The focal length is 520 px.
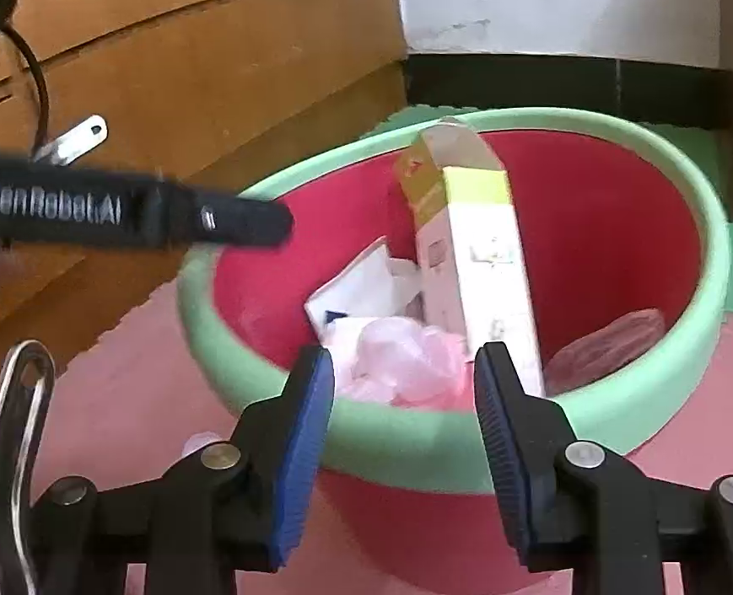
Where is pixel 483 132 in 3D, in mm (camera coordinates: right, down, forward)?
(74, -103, 308)

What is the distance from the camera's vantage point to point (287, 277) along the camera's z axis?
30.9cm

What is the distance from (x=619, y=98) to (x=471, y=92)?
12.57 inches

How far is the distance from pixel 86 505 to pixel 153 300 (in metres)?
0.636

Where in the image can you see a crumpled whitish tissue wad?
(407, 363)

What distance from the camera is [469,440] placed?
0.461 feet

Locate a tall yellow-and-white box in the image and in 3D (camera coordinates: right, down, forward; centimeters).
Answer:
[483,240], at (6.1, -2.9, 26.6)

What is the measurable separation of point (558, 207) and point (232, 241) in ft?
0.697

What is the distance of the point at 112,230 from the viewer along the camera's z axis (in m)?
0.113

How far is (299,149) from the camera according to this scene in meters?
0.870

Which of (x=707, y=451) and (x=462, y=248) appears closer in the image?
(x=462, y=248)

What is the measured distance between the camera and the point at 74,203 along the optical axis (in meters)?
0.103

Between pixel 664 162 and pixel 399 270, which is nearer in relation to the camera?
pixel 664 162

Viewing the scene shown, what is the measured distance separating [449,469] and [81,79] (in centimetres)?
57.2

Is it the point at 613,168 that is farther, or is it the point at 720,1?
the point at 720,1

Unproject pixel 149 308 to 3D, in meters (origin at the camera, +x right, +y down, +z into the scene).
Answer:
(-0.288, 0.021, 0.648)

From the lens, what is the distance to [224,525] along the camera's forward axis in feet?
0.240

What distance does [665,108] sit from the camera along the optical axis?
0.814m

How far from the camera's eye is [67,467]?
0.448 m
